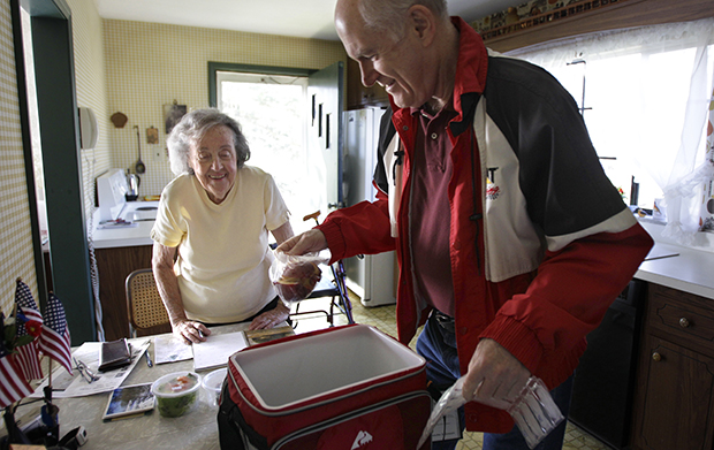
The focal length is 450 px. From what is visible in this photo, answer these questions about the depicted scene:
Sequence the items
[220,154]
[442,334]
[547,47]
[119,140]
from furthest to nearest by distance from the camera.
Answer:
[119,140] → [547,47] → [220,154] → [442,334]

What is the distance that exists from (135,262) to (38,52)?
4.00 ft

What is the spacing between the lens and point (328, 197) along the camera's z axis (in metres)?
4.43

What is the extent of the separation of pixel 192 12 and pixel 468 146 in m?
3.93

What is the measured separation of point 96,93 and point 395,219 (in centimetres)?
341

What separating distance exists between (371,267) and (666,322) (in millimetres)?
2423

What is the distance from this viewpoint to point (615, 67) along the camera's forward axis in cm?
272

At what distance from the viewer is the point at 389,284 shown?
4082mm

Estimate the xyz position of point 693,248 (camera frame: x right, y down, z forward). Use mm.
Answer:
(1768, 121, 2354)

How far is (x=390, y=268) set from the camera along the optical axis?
13.4ft

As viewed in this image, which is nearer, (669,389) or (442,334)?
(442,334)

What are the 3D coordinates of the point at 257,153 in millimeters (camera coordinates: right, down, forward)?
(-1145, -820, 5152)

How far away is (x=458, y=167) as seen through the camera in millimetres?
963

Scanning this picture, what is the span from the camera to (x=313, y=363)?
94 cm

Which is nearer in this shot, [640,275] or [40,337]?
[40,337]

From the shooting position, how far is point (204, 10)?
398cm

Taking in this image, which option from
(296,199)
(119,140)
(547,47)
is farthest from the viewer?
(296,199)

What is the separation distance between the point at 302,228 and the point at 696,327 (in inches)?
154

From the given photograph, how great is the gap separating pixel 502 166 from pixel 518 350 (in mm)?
358

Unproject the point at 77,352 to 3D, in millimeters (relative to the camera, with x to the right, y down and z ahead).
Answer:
(-817, 374, 1312)

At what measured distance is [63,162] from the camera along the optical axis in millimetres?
2363

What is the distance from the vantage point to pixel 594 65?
286cm

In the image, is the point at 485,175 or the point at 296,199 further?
the point at 296,199
